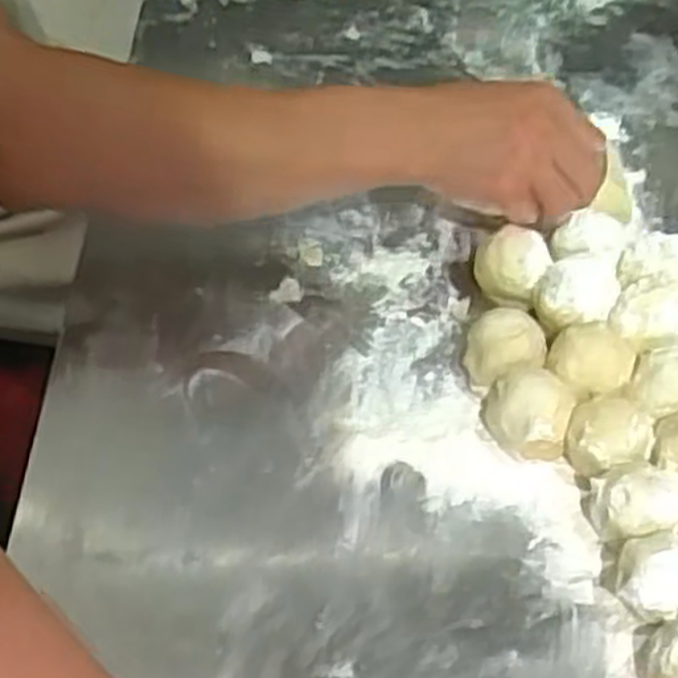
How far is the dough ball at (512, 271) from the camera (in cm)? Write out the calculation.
Opposite edges: (512, 224), (512, 305)
Real size: about 5.6 cm
Size in pixels = 305 - 224 = 81 px
Focal length: about 950 px
Depth = focal length * real size / size in pixels = 950 * 5.6 / 81 = 65.7 cm
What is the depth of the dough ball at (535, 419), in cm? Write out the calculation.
Opposite edges: (481, 404), (577, 404)
Real size: about 5.9 cm
Size in pixels = 577 - 481 = 96 px
Depth = focal length * real size / size in pixels = 950 * 5.9 / 96 = 58.4 cm
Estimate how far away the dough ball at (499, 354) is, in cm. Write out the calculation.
Opposite edges: (462, 362), (541, 327)
Real size: about 5.6 cm
Size in pixels = sqrt((541 - 462)^2 + (362 - 327)^2) = 86 px
Depth = focal length * real size / size in pixels = 950 * 5.6 / 86 = 61.9 cm
